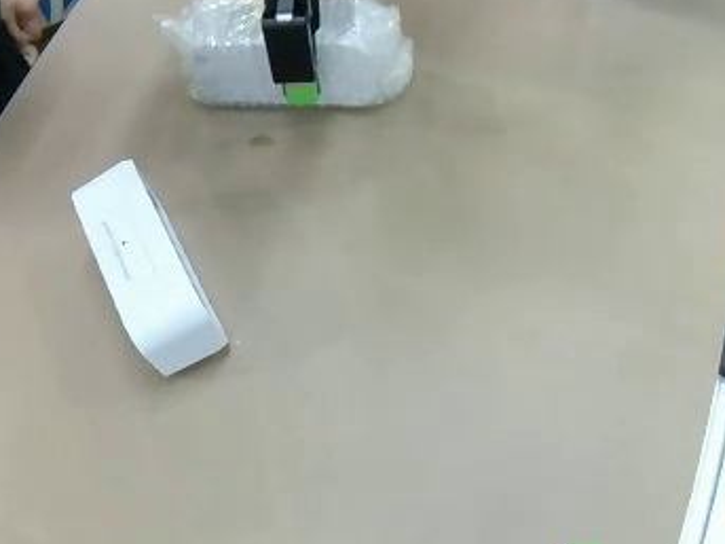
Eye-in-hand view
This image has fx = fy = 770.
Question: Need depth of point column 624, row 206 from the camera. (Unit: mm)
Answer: About 529 mm.

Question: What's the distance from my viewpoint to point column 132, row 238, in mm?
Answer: Approximately 458 mm.

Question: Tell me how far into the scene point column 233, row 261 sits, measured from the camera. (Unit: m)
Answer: 0.526 m or so.

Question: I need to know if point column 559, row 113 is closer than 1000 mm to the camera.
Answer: yes

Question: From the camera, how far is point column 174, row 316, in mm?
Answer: Estimated at 436 mm.

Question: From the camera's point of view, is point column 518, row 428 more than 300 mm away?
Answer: yes

